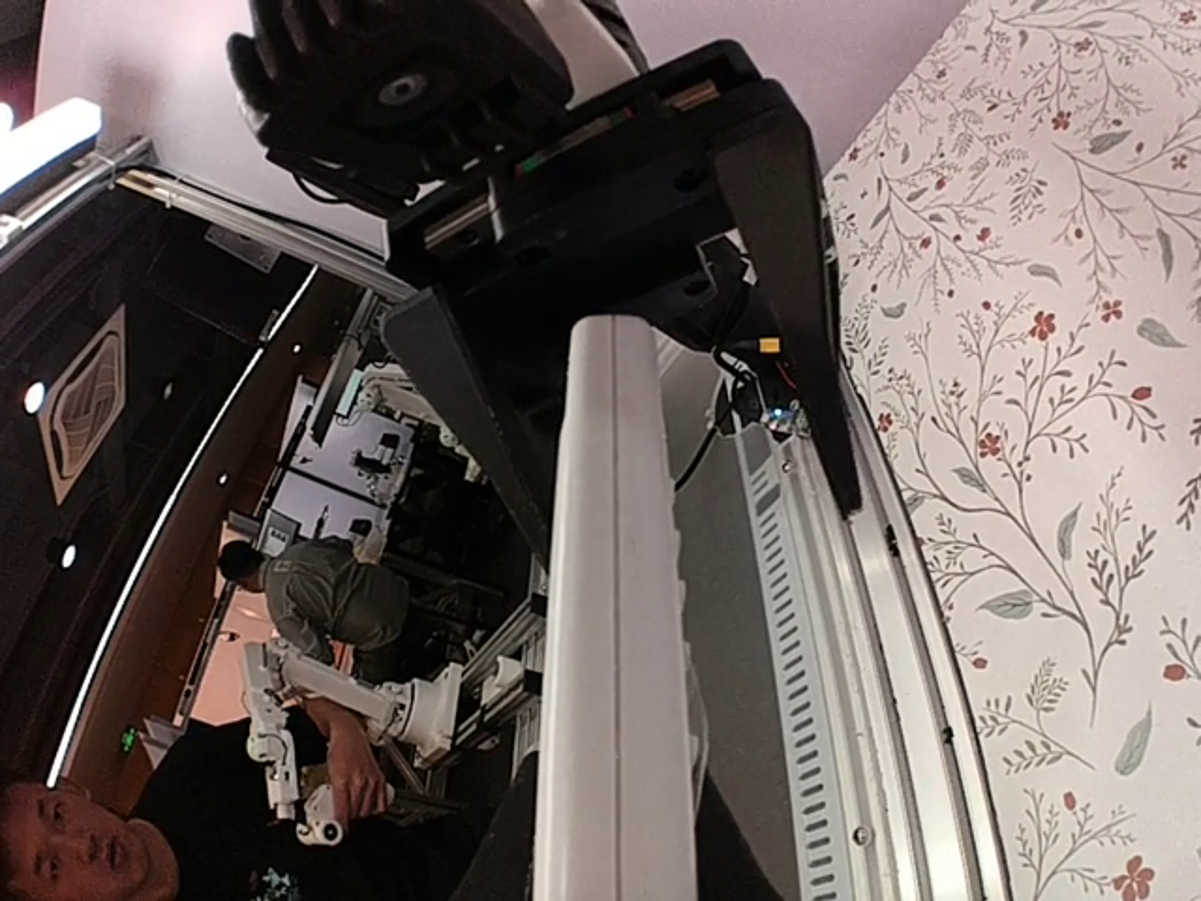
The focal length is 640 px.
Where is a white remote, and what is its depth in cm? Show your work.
Location: (622, 657)
Edge pixels: (548, 608), (682, 608)
Apparent span = 682 - 548 = 134 px
Actual span ≈ 1.6 cm
Depth = focal length × actual span / apparent span = 640 × 1.6 / 134 = 7.6 cm
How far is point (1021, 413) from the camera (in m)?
0.30
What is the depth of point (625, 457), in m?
0.09
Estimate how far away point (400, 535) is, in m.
3.62
